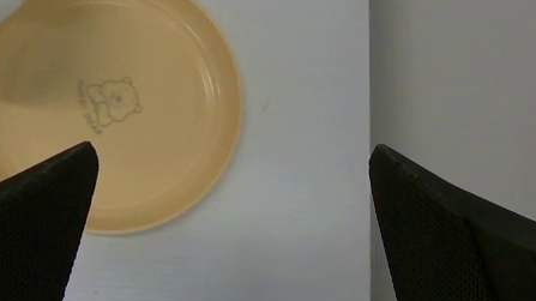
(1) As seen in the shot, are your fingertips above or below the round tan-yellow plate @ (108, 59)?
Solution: Below.
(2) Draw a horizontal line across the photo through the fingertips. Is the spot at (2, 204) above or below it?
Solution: Below.
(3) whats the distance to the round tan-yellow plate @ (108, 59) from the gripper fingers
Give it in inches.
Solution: 9.6 inches.
